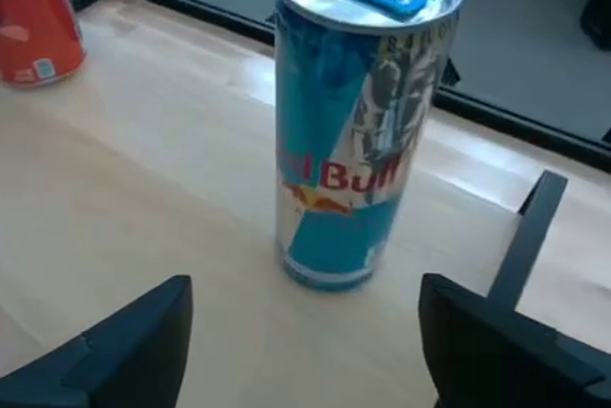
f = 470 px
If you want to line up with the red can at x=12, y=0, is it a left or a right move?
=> left
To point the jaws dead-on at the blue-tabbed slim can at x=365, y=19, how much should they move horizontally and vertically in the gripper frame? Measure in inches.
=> right: 0.5, up: 2.5
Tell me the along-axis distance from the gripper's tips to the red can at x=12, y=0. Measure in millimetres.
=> 204
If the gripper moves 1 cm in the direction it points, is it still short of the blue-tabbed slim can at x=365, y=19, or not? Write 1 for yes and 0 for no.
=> 1
